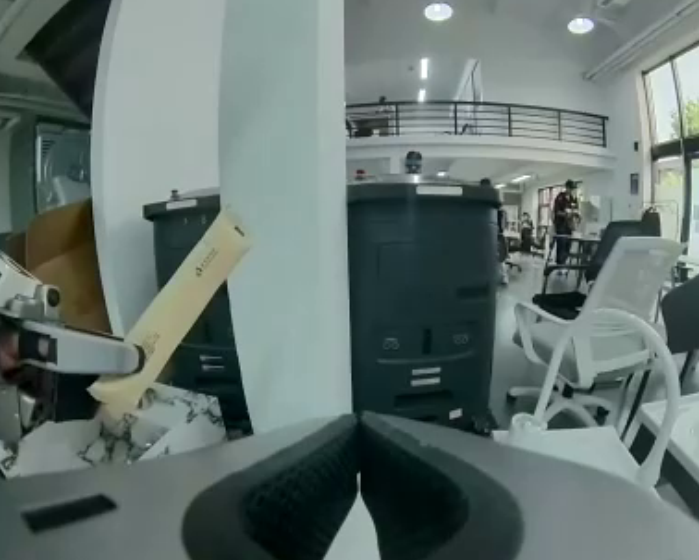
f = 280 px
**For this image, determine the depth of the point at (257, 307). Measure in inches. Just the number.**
22.0

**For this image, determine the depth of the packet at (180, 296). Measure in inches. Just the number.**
8.6

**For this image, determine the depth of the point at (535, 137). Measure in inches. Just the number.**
191.1

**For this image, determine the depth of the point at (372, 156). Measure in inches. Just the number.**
225.2

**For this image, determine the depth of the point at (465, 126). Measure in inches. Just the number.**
208.1

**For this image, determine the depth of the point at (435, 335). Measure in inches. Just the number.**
33.2

